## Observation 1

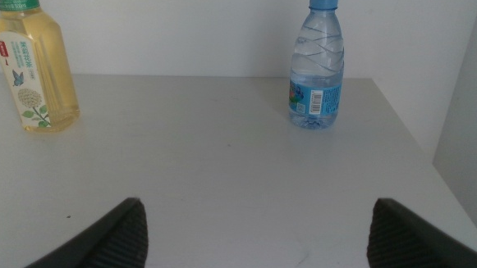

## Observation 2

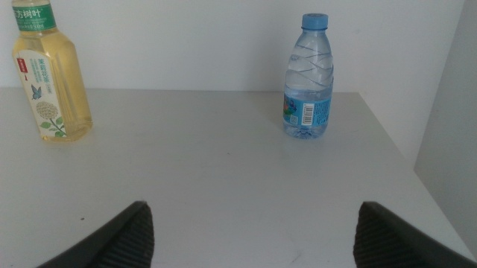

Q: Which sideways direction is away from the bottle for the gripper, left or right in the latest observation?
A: right
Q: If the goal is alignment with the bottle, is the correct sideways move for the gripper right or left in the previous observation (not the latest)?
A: left
